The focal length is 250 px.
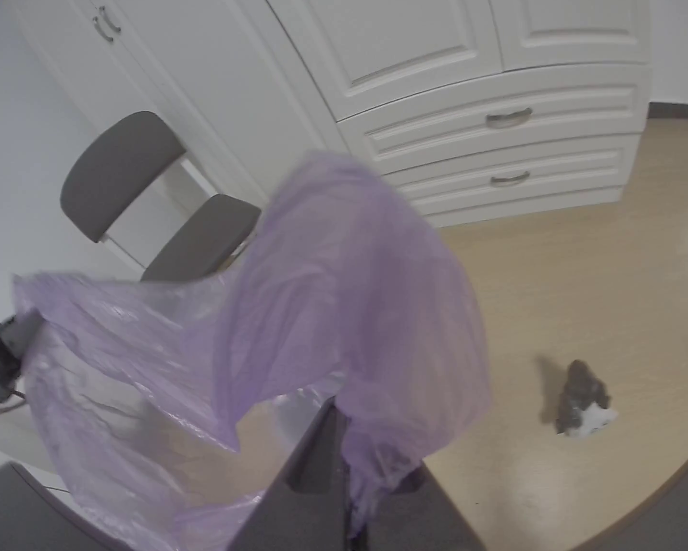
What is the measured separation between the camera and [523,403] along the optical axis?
42.9cm

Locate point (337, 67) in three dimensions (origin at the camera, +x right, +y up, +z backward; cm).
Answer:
(-1.5, 44.5, -43.5)

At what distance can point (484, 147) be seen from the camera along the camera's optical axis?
518 millimetres

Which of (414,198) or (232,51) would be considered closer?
(232,51)

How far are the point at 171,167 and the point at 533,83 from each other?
107.3 cm

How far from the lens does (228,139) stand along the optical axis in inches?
24.65

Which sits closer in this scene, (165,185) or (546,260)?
(546,260)

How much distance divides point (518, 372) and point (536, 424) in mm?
121

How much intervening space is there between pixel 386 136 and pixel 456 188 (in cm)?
25.3

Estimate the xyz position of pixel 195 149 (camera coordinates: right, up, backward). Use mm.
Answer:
(-470, 392, -664)

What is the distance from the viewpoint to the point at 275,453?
0.61 m

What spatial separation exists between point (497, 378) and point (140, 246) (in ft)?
4.62

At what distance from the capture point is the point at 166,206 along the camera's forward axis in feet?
3.48

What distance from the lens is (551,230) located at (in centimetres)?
59.8

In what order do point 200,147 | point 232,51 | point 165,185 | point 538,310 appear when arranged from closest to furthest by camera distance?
1. point 232,51
2. point 538,310
3. point 200,147
4. point 165,185

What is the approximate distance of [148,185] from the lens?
0.58 m

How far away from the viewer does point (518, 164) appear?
53.4 cm

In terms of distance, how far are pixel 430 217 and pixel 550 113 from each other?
452 mm

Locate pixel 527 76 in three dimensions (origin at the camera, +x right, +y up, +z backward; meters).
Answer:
(0.381, 0.411, -0.351)

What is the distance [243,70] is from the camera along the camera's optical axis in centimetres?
45.5

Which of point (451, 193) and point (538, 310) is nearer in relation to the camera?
point (538, 310)

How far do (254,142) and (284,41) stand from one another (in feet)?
0.95

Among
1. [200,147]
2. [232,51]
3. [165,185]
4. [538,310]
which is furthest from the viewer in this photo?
[165,185]
